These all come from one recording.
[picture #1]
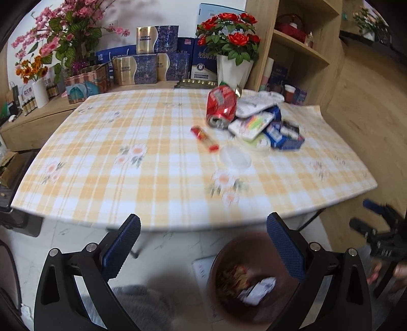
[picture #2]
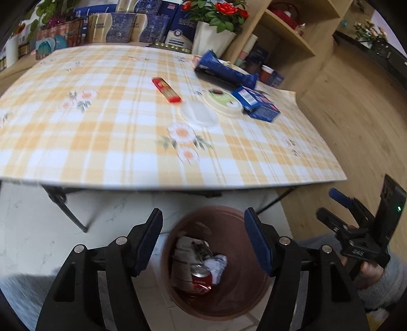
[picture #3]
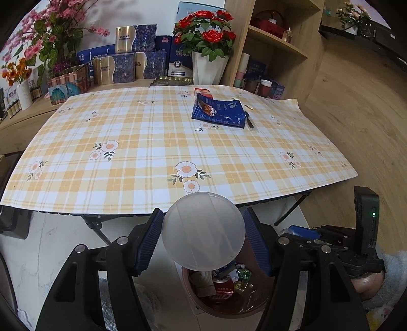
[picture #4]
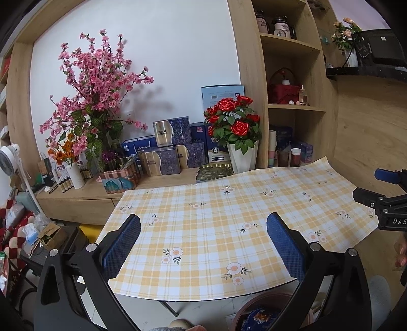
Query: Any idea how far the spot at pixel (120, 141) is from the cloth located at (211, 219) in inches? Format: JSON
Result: {"estimate_in": 36.9}
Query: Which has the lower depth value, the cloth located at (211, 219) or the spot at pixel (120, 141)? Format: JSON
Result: {"estimate": "cloth located at (211, 219)"}
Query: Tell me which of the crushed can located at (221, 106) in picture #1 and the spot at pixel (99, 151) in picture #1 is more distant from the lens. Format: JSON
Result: {"estimate": "crushed can located at (221, 106) in picture #1"}
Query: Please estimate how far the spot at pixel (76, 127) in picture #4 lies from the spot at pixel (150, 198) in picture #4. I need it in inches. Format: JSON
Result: {"estimate_in": 27.1}
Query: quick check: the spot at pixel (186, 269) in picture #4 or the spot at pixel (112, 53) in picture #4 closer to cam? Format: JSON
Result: {"estimate": "spot at pixel (186, 269) in picture #4"}
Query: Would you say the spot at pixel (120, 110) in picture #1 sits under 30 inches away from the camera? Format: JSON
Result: {"estimate": true}
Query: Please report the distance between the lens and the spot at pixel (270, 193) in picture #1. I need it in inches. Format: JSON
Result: {"estimate_in": 10.0}
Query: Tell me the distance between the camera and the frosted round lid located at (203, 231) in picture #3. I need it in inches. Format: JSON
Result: {"estimate_in": 4.6}
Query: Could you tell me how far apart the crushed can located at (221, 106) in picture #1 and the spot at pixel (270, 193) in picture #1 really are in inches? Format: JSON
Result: {"estimate_in": 8.5}
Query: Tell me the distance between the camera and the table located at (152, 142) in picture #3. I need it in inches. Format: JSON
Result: {"estimate_in": 12.4}
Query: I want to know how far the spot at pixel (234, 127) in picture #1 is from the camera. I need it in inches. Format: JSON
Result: {"estimate_in": 13.4}
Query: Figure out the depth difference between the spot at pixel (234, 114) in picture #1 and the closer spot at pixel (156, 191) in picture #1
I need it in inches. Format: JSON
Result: {"estimate_in": 4.3}
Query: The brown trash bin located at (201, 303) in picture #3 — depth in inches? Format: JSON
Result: {"estimate_in": 9.2}
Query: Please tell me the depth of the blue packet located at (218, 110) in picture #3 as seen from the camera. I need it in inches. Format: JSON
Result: {"estimate_in": 17.5}
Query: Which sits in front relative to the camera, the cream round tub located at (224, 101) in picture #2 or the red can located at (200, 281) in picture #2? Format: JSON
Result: {"estimate": "cream round tub"}
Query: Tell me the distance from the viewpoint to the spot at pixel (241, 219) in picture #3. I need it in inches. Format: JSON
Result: {"estimate_in": 4.9}
